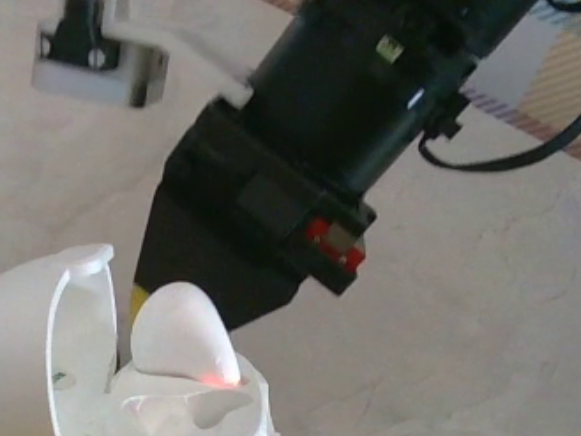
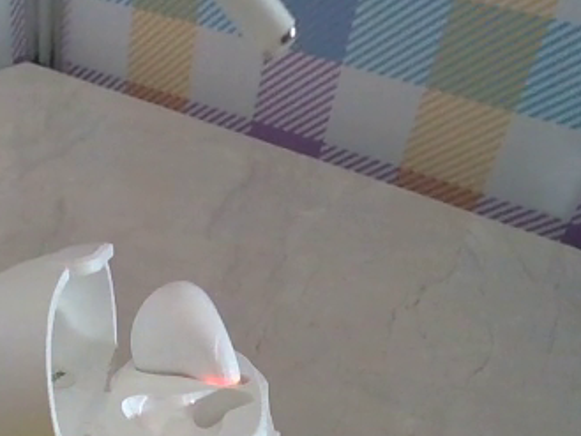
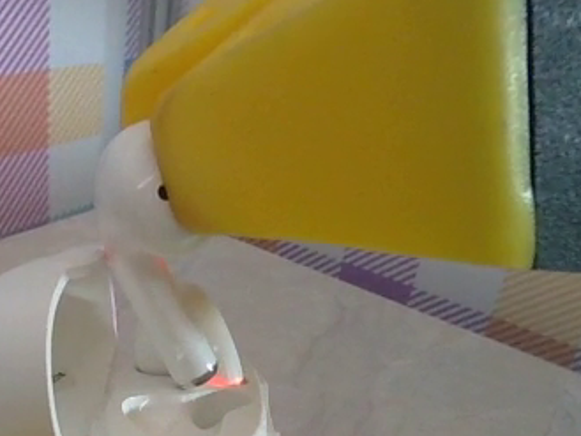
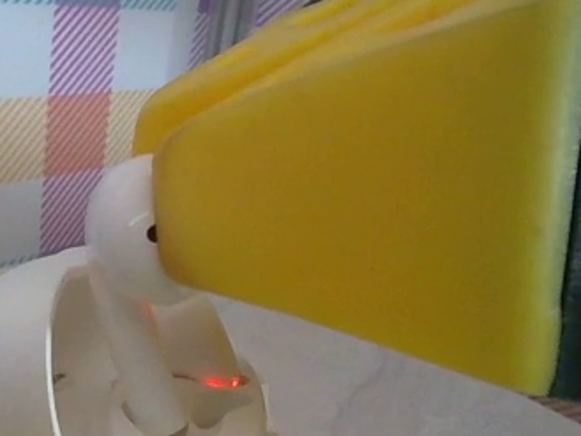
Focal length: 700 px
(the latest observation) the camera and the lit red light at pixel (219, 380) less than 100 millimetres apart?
yep
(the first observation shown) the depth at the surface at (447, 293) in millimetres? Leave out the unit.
465
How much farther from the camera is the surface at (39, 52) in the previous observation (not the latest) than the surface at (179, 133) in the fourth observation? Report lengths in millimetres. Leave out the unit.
670
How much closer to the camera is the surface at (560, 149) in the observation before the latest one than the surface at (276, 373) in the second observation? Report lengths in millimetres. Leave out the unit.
355
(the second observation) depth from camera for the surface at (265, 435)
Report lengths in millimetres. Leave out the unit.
75
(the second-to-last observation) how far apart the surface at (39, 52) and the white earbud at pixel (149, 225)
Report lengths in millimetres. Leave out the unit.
732
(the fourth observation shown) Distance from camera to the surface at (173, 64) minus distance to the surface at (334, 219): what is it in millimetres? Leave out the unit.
782
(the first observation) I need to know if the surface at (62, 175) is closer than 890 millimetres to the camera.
yep
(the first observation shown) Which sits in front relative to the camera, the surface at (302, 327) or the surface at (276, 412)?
surface at (276, 412)
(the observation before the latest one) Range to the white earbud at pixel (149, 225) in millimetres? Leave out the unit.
74
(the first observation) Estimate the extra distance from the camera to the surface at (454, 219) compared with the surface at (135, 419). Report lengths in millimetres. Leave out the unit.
472
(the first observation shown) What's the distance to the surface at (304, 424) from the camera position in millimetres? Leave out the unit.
341
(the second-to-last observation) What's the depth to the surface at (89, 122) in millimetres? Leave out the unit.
836
